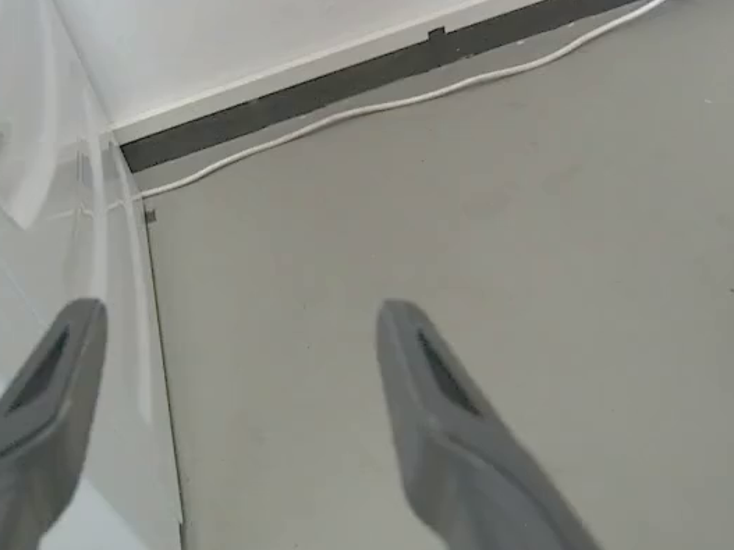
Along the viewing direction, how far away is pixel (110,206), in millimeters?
That's 594 millimeters.
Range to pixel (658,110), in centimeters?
Approximately 75.6 centimeters.
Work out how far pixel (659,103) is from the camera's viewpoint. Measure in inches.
It's roughly 30.0 inches from the lens.
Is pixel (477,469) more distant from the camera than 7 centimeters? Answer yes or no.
yes
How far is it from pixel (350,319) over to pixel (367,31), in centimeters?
It's about 36.3 centimeters.
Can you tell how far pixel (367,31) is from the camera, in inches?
Looks like 31.4 inches.
